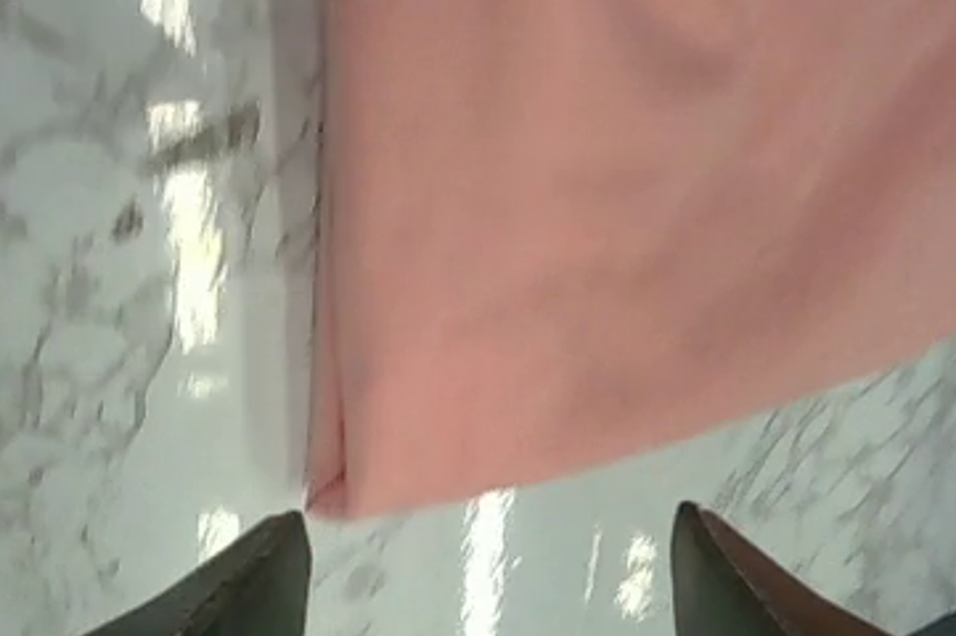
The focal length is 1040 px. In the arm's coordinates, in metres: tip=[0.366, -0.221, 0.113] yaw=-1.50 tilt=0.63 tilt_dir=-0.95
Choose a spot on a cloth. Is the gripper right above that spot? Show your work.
Cloth: pixel (708, 41)
Where the gripper would land: (247, 280)
Error right in the image ≈ 0.115 m
Error up in the image ≈ 0.035 m
Image right, in the arm's axes = (cos(yaw), sin(yaw)) = (cos(-1.50), sin(-1.50)) = (0.071, -0.997)
Image up, in the arm's axes = (-sin(yaw), cos(yaw)) = (0.997, 0.071)
Move = error right × image right + error up × image up = 0.115 × (0.071, -0.997) + 0.035 × (0.997, 0.071) = (0.043, -0.112) m
New position = tip + move = (0.366, -0.221) + (0.043, -0.112) = (0.409, -0.333) m
Length of the move = √(0.043² + (-0.112)²) = 0.120 m
Lined up (within 0.02 m)? 0.120 ≥ 0.02, so no
